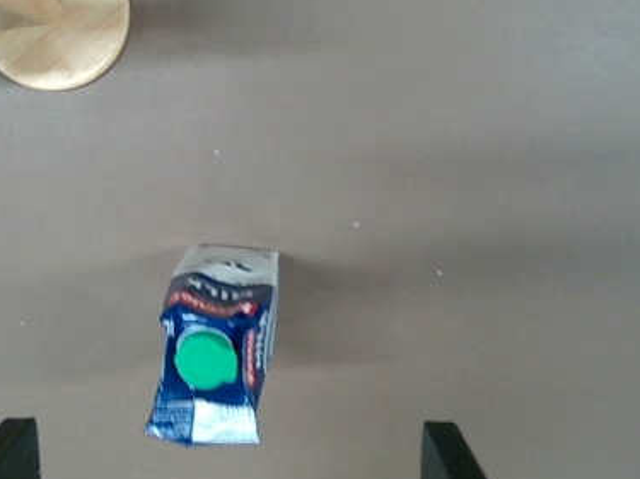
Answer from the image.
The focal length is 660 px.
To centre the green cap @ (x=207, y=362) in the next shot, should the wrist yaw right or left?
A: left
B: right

A

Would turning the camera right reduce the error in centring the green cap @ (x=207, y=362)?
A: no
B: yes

A

